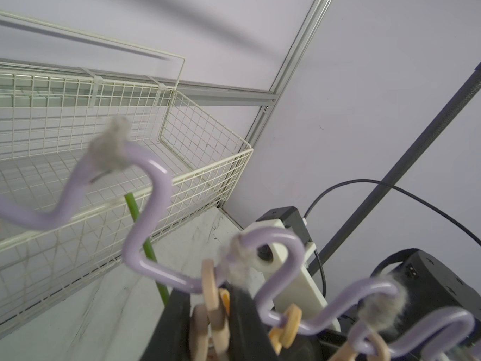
how far to the peach clip at (213, 315) from the fingertips
=> 19 mm
